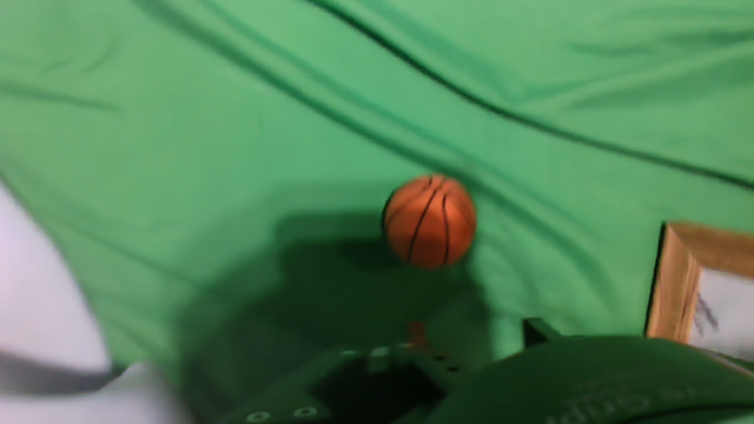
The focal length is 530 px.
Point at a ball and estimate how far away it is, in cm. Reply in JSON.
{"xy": [430, 211], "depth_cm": 32.9}
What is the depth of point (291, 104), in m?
0.359
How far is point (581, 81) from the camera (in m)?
0.387
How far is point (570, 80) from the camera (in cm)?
38.6
